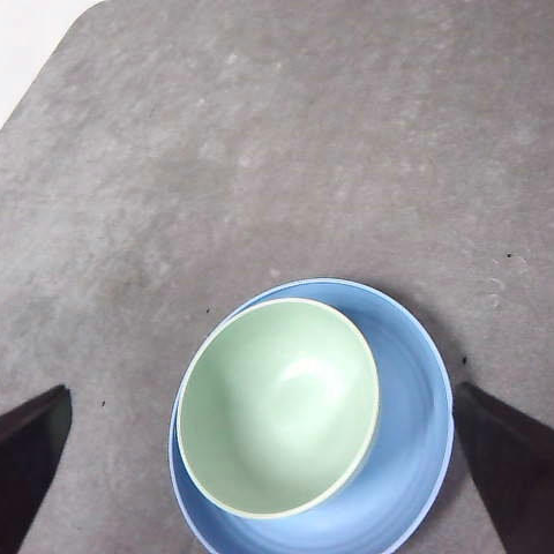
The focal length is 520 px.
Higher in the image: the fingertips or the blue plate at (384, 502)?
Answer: The fingertips.
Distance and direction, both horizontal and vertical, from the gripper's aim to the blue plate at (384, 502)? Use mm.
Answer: right 73 / down 168
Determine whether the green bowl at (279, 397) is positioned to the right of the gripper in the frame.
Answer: Yes.
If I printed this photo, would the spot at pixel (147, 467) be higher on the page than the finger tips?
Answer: No.
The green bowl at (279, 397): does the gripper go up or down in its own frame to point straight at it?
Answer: down
